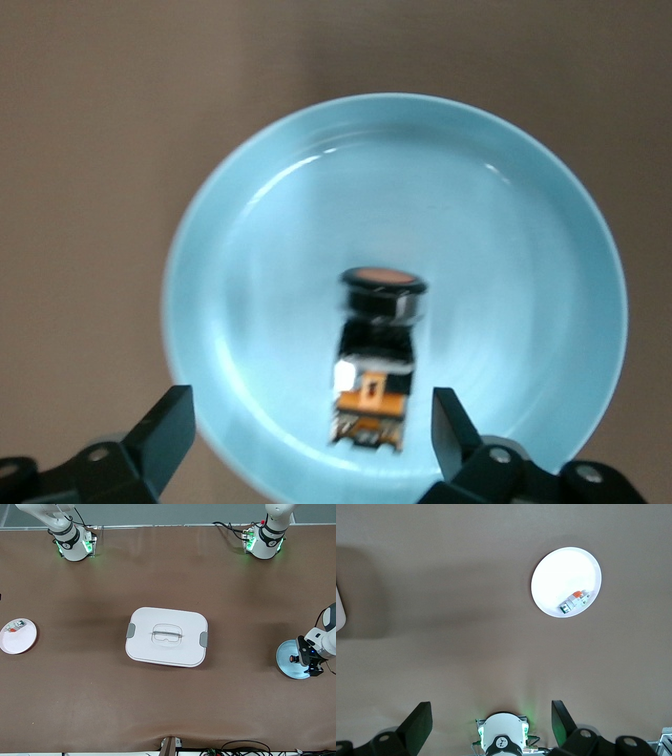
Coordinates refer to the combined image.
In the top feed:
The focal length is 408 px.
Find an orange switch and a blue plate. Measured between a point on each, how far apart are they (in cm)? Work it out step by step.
Orange switch: at (378, 352), depth ≈ 15.5 cm
Blue plate: at (504, 210), depth ≈ 16.2 cm
Offset across the image ≈ 7.5 cm
Depth offset = 16.2 − 15.5 = 0.7 cm
Straight-line distance = √(offset across the image² + depth offset²) = √(7.5² + 0.7²) = 7.5 cm
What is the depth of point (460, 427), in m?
0.121
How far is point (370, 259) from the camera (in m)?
0.172
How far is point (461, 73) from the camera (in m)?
0.163
